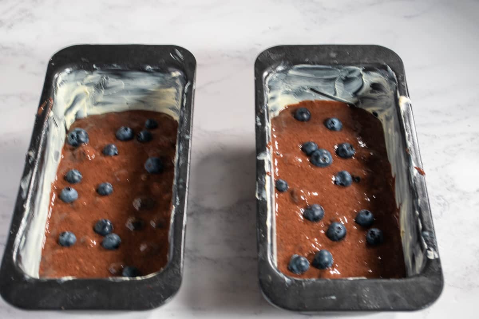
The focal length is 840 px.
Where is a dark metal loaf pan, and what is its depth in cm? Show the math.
Position in the image: (404, 158)
Endpoints: (323, 45), (371, 309)
Apparent span = sqrt((371 - 323)**2 + (309 - 45)**2) = 268 px
Physical span ~ 20.5 cm
Depth = focal length * physical span / apparent span = 840 * 20.5 / 268 = 64.3 cm
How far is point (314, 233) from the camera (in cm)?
64.6
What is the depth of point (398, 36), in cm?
81.8
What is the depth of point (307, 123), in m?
0.695
